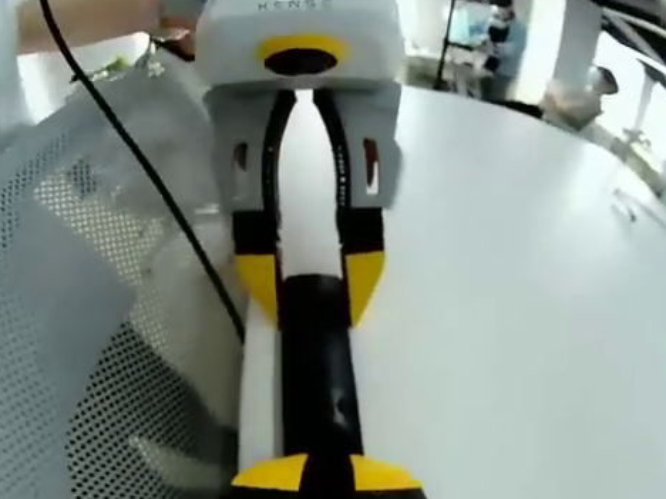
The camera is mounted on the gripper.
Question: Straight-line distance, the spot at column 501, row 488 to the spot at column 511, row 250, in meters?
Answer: 0.199 meters

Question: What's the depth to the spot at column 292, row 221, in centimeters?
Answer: 24.6 centimeters

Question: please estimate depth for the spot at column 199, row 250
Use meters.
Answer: 0.181 meters

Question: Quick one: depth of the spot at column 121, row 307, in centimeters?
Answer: 15.6 centimeters

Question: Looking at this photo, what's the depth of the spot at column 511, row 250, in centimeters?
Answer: 24.1 centimeters

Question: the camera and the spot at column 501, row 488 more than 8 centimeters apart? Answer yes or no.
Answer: Yes

